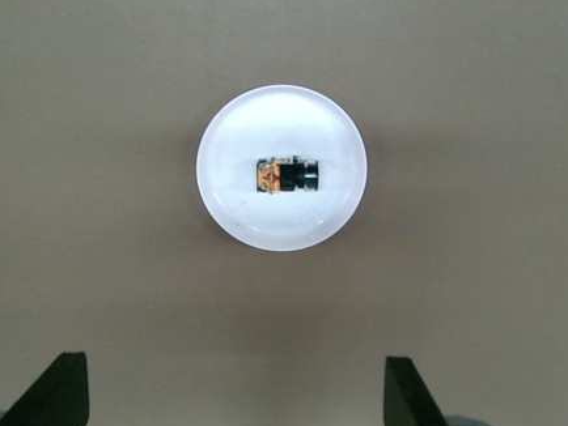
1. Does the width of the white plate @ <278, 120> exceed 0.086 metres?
Yes
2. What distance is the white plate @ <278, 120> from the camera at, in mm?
Around 543 millimetres
